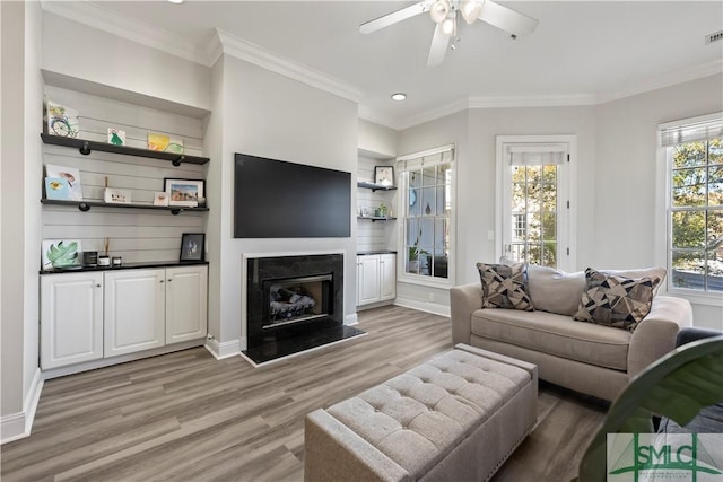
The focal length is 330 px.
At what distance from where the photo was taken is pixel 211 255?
3.19 meters

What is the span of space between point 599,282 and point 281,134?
315 cm

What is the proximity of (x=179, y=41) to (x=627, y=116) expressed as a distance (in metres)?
4.81

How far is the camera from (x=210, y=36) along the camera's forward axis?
2959 millimetres

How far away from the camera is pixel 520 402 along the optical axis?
1688 mm

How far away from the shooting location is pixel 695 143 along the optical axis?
3.41 m

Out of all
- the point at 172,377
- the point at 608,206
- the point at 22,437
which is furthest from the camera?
the point at 608,206

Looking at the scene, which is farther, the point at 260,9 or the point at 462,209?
the point at 462,209

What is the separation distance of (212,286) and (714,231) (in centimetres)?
500

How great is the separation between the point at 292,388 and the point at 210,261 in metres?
1.53

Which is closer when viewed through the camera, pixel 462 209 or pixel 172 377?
pixel 172 377

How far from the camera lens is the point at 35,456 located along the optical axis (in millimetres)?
1701

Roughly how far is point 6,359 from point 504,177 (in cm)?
471

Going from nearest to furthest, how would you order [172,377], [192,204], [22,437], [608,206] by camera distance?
[22,437] < [172,377] < [192,204] < [608,206]

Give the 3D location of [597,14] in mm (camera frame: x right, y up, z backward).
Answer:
(1880, 1812, -2615)

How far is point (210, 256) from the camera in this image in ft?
10.6

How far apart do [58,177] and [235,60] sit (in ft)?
5.86

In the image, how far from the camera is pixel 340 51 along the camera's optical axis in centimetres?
320

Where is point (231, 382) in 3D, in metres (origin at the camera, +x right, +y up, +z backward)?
(-1.01, -1.09, -2.53)

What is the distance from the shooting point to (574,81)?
3.72 metres

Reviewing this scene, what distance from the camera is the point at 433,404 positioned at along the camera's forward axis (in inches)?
57.9

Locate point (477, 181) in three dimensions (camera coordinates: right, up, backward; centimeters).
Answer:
(151, 78, -426)
